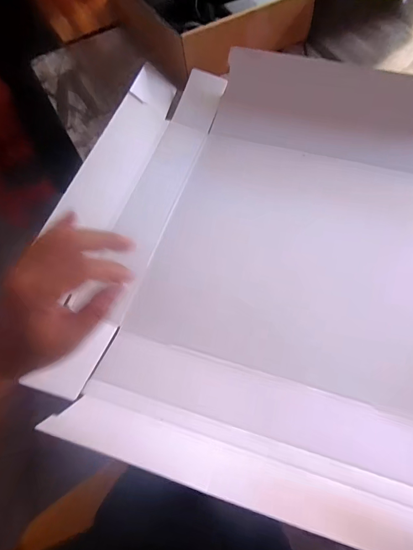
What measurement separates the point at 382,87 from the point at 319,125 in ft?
0.330

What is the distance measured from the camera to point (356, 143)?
52.3cm

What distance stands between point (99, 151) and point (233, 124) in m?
0.213

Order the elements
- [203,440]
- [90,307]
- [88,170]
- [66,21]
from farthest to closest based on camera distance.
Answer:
[66,21] > [88,170] > [203,440] > [90,307]

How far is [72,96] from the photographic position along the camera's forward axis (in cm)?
62.3

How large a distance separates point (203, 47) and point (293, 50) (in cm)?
18.5

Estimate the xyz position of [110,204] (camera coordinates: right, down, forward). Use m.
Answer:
(-0.129, -0.096, 0.482)

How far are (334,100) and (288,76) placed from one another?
80mm

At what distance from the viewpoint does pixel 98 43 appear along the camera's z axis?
0.681 metres

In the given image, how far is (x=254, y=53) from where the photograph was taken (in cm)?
51.8

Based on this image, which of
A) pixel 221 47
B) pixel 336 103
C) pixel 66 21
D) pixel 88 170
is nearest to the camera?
pixel 88 170

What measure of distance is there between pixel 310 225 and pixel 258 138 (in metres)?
0.163

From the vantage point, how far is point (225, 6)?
60.5cm

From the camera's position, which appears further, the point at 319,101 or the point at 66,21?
the point at 66,21

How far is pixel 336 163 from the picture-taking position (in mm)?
536

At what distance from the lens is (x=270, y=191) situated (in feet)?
1.825

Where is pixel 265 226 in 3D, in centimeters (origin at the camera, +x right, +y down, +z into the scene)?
(9.8, -7.8, 55.4)

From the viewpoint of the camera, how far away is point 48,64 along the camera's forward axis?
0.674 m

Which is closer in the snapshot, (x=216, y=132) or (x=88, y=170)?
(x=88, y=170)

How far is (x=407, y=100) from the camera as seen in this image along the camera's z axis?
0.476m

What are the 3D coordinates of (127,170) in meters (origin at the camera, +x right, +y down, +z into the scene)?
(-0.110, -0.149, 0.504)

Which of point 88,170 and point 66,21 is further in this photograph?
point 66,21

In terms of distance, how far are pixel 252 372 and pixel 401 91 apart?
0.455 meters
